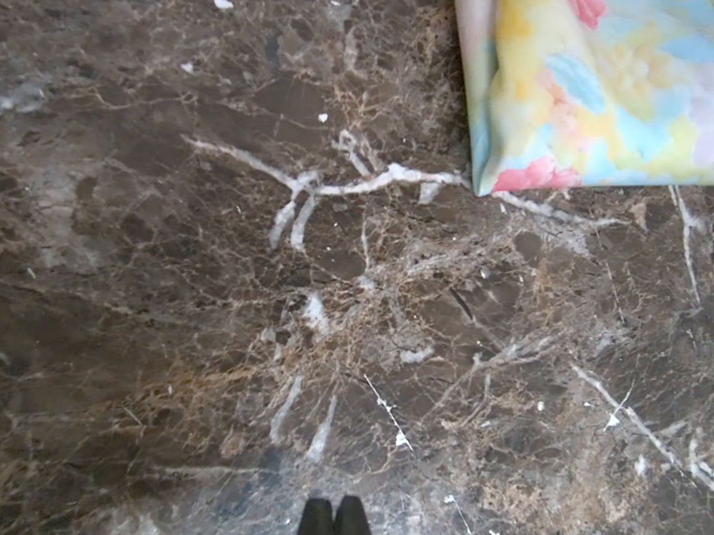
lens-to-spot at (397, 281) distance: 7 inches
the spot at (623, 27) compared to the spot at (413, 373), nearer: the spot at (413, 373)
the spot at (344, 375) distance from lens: 6 inches
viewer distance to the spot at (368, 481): 6 inches
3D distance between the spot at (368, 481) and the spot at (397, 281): 3 inches
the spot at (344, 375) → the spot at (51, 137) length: 5 inches
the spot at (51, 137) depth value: 5 inches
